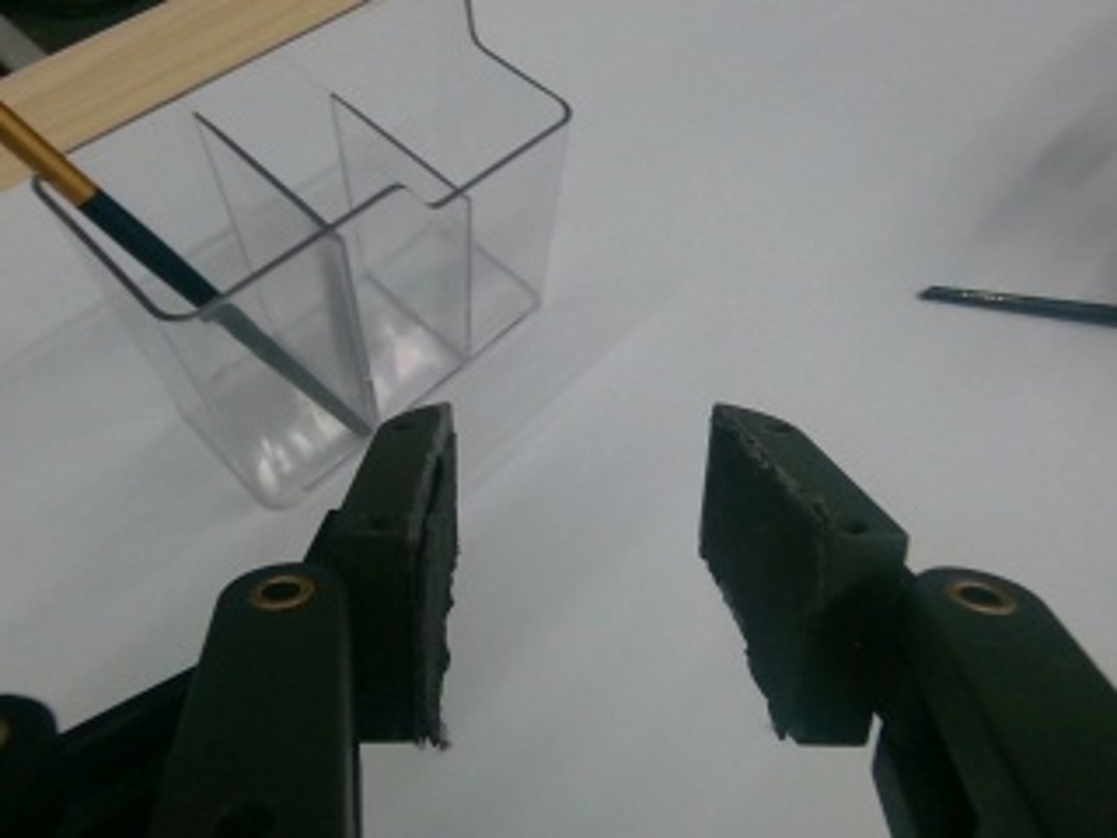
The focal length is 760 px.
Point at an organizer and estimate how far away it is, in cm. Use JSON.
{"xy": [343, 176], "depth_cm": 24.7}
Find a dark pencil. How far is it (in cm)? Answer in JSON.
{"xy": [1062, 309], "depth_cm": 30.0}
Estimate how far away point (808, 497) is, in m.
0.078
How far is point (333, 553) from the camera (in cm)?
7.4
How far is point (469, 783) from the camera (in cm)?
20.7
